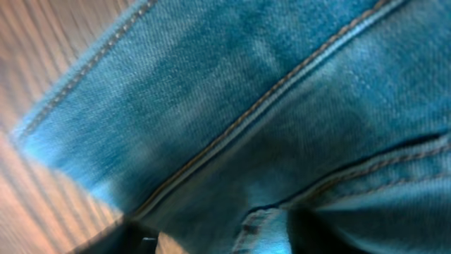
Operator: How distant is the denim from the gripper fingertips?
Robot: Roughly 4.1 centimetres
